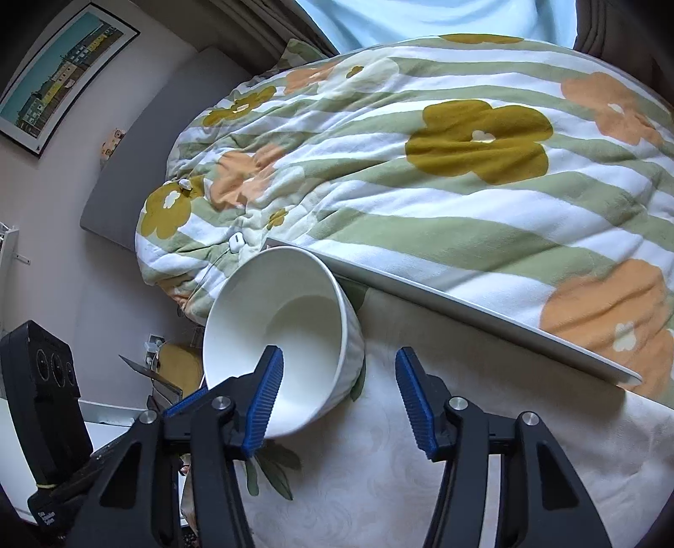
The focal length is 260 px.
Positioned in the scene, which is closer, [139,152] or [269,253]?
[269,253]

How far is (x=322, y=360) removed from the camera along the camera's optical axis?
6.96 inches

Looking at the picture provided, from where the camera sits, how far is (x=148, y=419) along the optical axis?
0.199ft

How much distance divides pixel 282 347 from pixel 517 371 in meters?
0.163

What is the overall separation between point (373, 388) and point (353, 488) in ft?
0.243

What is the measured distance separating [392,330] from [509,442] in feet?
0.329

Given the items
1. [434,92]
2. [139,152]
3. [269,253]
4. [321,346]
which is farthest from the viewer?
[139,152]

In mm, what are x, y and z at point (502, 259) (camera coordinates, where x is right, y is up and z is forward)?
(210, 37, 283)

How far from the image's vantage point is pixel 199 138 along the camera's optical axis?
74.6 centimetres

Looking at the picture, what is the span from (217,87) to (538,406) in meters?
1.464

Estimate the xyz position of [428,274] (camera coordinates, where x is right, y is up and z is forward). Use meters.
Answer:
(0.118, 0.017, 0.325)

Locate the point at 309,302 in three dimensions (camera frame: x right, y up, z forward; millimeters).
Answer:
(-21, -11, 191)

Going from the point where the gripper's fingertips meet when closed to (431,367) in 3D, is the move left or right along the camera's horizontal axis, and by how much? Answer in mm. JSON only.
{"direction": "right", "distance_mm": 53}

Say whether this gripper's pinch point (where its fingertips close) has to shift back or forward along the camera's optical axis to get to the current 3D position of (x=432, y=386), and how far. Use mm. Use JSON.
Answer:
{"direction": "back", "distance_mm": 42}

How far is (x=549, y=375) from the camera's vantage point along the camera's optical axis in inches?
3.80

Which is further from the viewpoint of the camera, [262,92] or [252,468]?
[262,92]

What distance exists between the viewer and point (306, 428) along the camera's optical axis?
0.542 ft

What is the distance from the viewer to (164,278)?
2.127 feet

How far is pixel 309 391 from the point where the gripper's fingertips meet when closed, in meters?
0.062

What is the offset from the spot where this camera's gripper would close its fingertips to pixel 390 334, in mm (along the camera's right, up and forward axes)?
(31, 8, 26)

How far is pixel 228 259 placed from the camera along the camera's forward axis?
23.45 inches

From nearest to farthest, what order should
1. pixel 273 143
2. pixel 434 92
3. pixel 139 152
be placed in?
pixel 434 92, pixel 273 143, pixel 139 152

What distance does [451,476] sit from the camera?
1.88 inches

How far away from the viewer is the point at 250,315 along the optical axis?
0.612 feet

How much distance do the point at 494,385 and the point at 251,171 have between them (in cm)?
74.7

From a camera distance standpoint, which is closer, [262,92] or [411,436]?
[411,436]

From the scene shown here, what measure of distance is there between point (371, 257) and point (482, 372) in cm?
27.1
